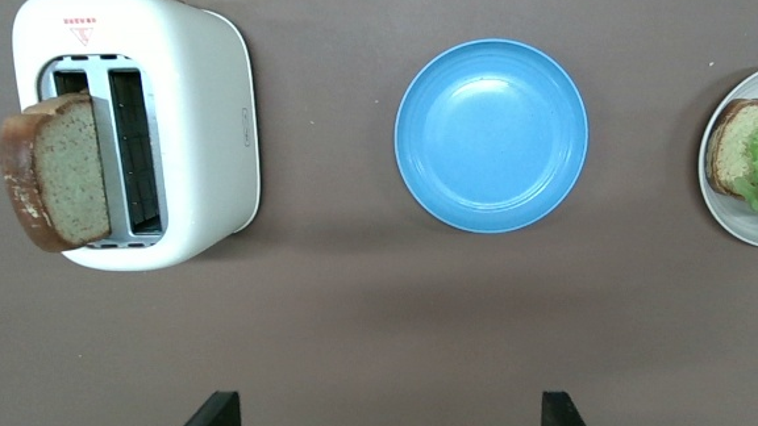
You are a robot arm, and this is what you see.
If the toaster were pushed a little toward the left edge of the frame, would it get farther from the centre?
yes

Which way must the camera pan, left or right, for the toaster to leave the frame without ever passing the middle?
right

